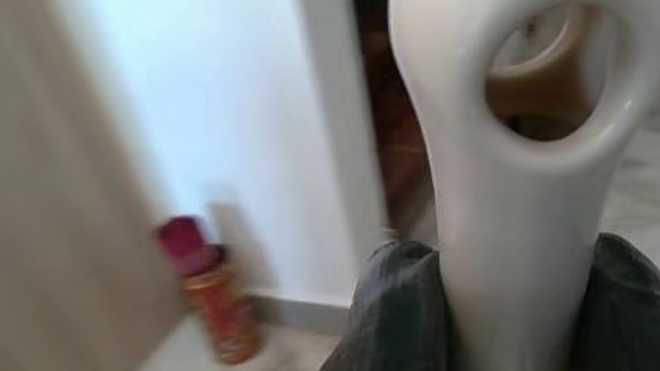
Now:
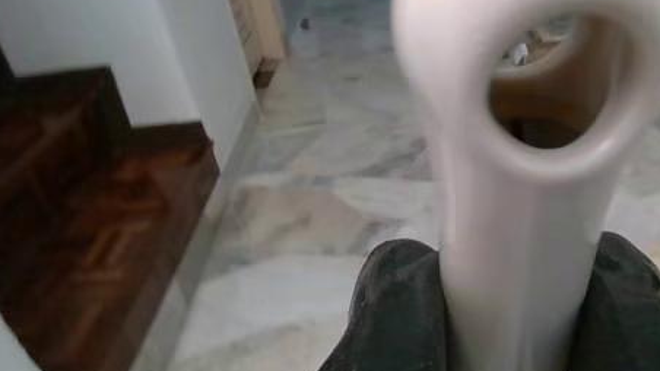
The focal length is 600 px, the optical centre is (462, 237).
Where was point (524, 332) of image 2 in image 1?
moved
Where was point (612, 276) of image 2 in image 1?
on the gripper
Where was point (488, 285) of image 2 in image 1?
moved
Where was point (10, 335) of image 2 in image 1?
[371, 161]
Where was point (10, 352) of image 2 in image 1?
[369, 173]
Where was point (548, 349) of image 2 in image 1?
on the gripper
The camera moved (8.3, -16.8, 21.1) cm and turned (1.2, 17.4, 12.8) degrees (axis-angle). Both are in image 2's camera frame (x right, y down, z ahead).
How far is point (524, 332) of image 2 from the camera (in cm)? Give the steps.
Match in image 1: it moved, so can't triangulate
Depth ~ 8.0 cm
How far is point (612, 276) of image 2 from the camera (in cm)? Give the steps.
Match in image 1: it moves with the camera, so can't triangulate
Depth ~ 8.9 cm
